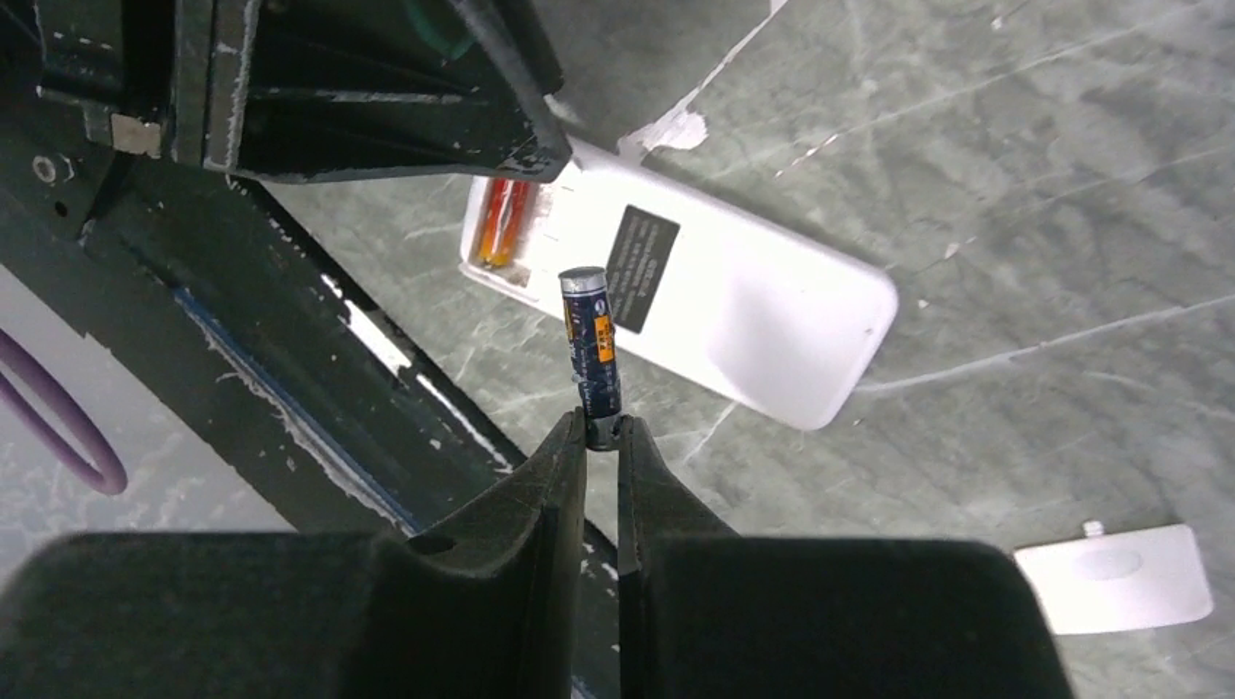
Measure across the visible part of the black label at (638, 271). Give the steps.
True size ≈ 1.6 cm
Edges: (609, 261), (659, 279)
Size in pixels = √((659 - 609)² + (279 - 261)²) = 53 px
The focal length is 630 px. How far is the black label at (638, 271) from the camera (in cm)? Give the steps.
Depth = focal length · true size / size in pixels = 630 · 1.6 / 53 = 19.0 cm
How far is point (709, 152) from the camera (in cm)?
19.0
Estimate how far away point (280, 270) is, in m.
0.25
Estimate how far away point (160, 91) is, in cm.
11.0
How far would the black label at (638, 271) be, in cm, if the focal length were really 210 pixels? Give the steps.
Depth = focal length · true size / size in pixels = 210 · 1.6 / 53 = 6.3 cm
